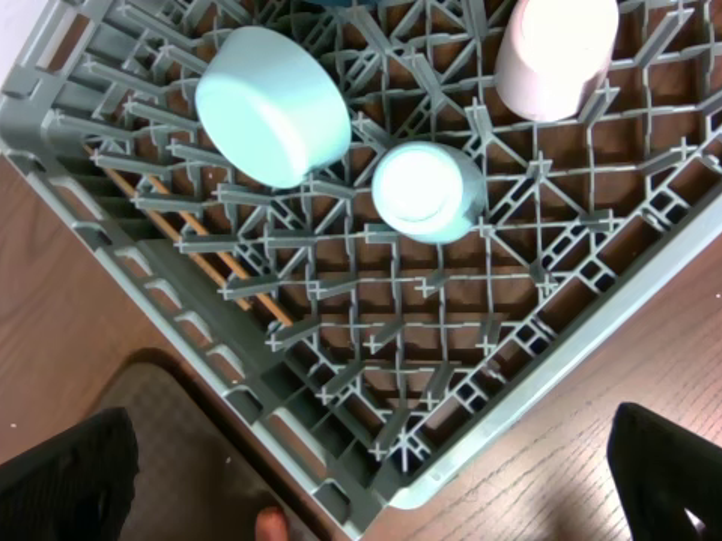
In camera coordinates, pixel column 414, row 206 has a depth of 30 centimeters.
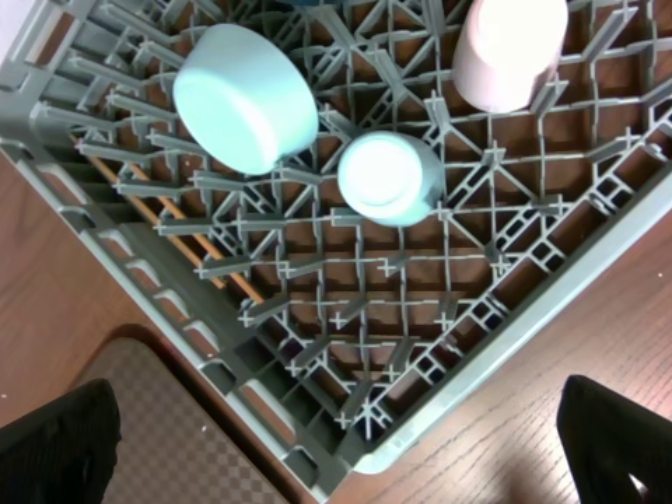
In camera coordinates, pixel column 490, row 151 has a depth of 36 centimeters.
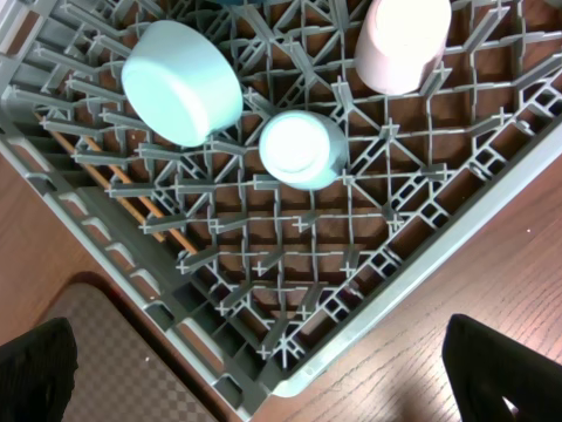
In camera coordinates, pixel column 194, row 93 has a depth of 31 centimeters.
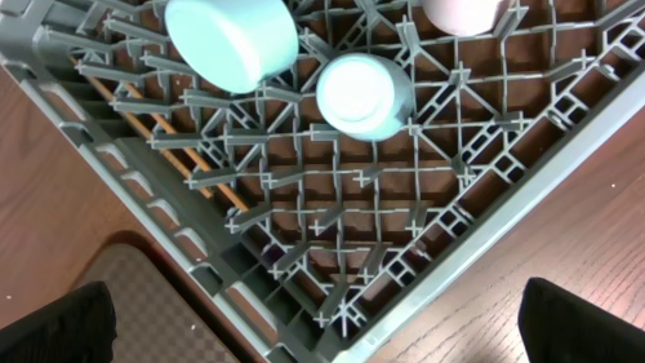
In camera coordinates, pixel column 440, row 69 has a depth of 37 centimeters.
